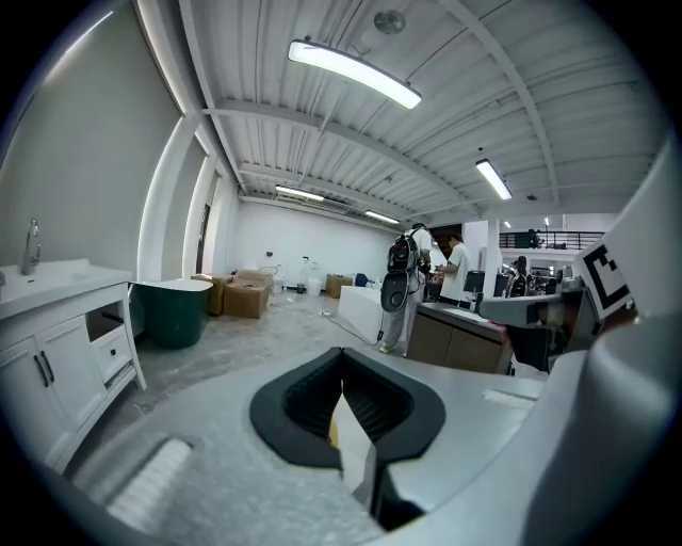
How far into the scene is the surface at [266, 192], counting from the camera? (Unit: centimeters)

386

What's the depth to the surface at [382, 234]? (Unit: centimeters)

523

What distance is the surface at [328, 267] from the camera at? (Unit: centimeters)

470

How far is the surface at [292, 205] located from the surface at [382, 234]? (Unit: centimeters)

299

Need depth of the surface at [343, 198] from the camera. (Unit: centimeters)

393

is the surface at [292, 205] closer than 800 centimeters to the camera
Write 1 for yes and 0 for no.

1

